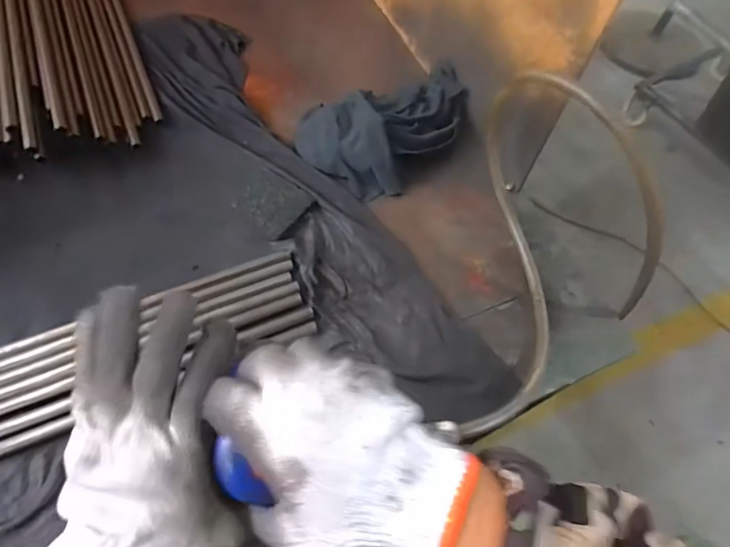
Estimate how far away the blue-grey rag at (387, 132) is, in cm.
58.1
